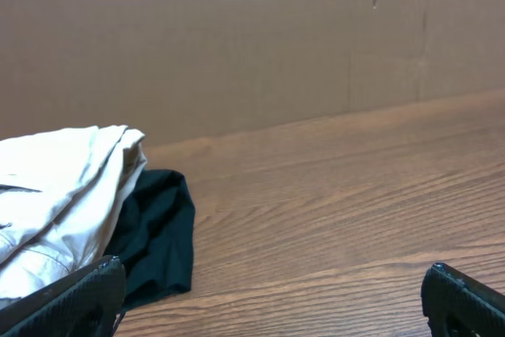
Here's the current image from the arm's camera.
Suppose you drive the end effector forward by 120 mm. Would you still come up short of the black garment @ (151, 243)? Reply YES or NO. YES
From the wrist camera view, is the black garment @ (151, 243) on the gripper's left side? Reply YES or NO. YES
